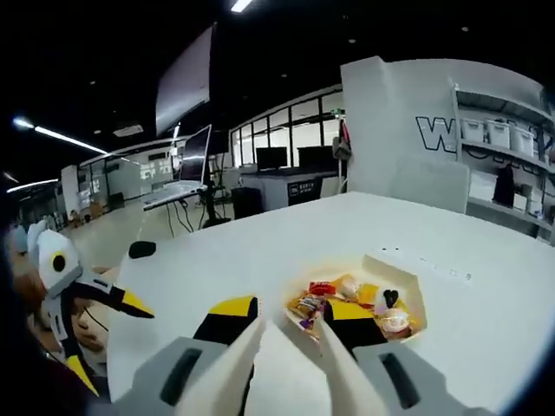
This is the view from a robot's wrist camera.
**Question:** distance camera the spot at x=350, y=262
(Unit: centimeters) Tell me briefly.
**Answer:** 31.7 cm from the camera.

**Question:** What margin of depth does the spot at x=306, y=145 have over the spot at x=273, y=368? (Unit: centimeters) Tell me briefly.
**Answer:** 355.9 cm farther.

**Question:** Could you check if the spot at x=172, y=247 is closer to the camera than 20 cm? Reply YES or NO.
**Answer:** NO

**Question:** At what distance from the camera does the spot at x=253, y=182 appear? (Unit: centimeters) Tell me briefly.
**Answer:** The camera is 260.6 cm from the spot at x=253, y=182.

